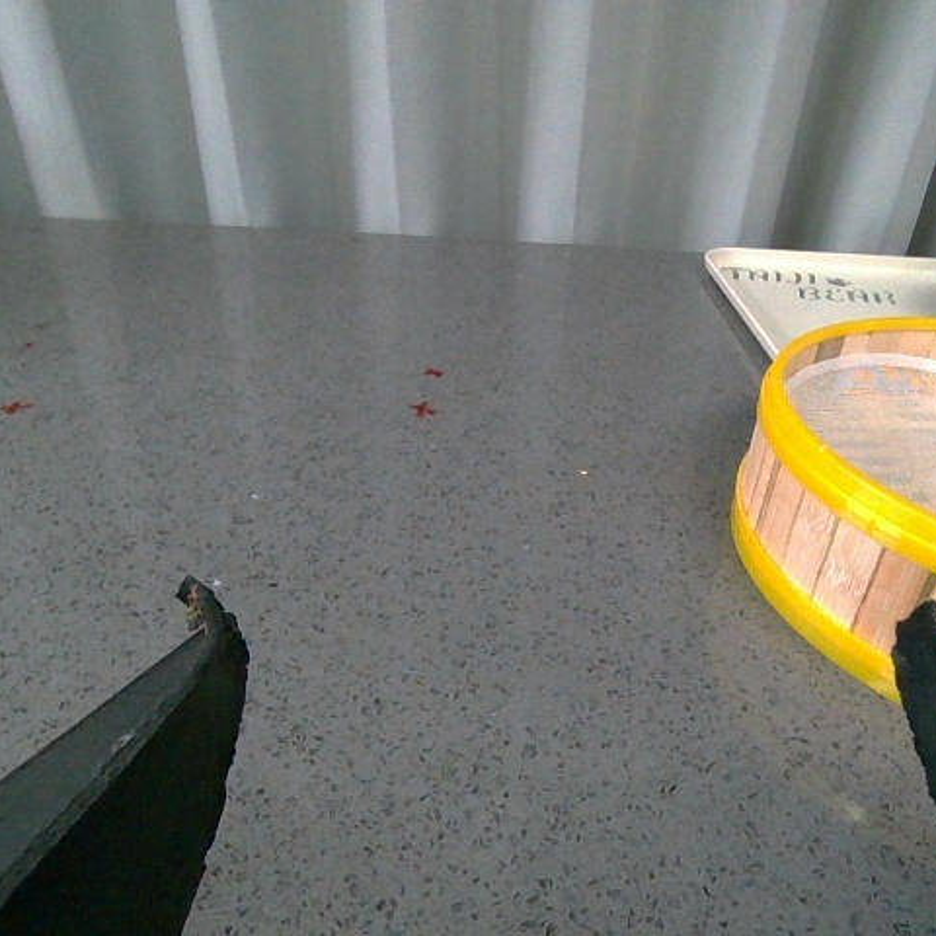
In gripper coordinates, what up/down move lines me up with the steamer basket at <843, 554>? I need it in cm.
7.6cm down

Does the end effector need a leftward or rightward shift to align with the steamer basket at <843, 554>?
Right

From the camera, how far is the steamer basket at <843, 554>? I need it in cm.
About 25.0cm

